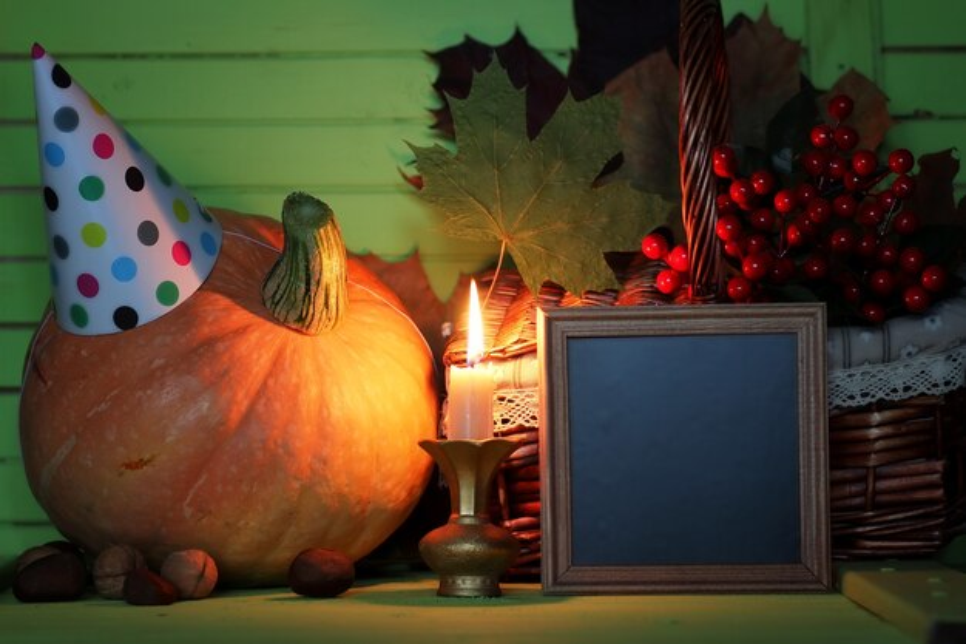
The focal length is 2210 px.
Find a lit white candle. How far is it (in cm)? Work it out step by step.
Location: (471, 383)
Endpoints: (469, 437), (474, 281)
Apparent span = √((474 - 469)² + (437 - 281)²) = 156 px
True span ≈ 8.0 cm
Distance from the camera = focal length × true span / apparent span = 2210 × 8.0 / 156 = 113.3 cm
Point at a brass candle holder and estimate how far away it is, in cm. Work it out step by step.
Location: (469, 521)
Endpoints: (468, 440), (469, 596)
Apparent span = √((469 - 468)² + (596 - 440)²) = 156 px
True span ≈ 7.9 cm
Distance from the camera = focal length × true span / apparent span = 2210 × 7.9 / 156 = 111.9 cm
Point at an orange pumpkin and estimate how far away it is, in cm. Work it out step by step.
Location: (239, 411)
Endpoints: (27, 473), (431, 355)
Apparent span = √((431 - 27)² + (473 - 355)²) = 421 px
True span ≈ 22.0 cm
Distance from the camera = focal length × true span / apparent span = 2210 × 22.0 / 421 = 115.5 cm
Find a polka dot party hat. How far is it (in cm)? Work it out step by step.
Location: (111, 215)
Endpoints: (37, 45), (155, 317)
Apparent span = √((155 - 37)² + (317 - 45)²) = 296 px
True span ≈ 15.5 cm
Distance from the camera = focal length × true span / apparent span = 2210 × 15.5 / 296 = 115.7 cm
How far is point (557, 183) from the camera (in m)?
1.23
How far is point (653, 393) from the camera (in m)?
1.15
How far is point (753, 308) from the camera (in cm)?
114.7
